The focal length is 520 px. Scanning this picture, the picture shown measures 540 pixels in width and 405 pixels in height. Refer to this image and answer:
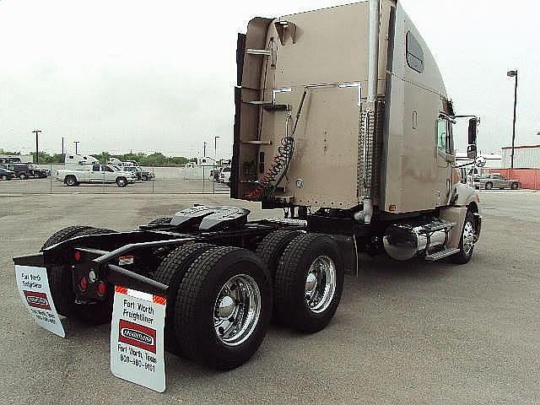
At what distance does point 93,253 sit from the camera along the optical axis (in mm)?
4488

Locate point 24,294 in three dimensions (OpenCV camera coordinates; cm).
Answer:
(-225, 84, 473)

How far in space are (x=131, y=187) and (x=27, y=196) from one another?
1301 centimetres

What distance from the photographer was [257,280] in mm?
4453

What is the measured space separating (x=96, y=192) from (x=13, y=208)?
12224 mm

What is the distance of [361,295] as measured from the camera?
22.2ft

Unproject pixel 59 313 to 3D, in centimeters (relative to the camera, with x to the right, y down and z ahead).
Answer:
(-207, 109, 507)

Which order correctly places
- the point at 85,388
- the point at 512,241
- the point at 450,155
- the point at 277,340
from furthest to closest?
the point at 512,241, the point at 450,155, the point at 277,340, the point at 85,388

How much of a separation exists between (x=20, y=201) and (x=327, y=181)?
67.8ft

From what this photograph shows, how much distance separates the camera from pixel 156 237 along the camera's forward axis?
538cm

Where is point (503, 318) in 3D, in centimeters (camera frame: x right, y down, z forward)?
(264, 131, 584)

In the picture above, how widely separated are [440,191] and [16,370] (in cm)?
639

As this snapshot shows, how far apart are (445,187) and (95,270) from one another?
594 cm

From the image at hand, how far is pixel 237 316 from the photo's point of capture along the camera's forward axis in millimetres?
4453

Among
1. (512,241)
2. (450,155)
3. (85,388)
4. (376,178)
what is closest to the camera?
(85,388)

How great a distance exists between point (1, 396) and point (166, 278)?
4.59ft

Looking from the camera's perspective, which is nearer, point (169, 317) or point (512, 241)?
point (169, 317)

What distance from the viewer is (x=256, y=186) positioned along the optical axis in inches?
296

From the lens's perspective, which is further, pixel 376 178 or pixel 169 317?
pixel 376 178

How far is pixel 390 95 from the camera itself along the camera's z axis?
20.9 ft

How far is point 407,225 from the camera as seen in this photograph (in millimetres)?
7457

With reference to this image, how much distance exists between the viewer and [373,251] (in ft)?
27.9

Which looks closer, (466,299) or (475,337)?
(475,337)
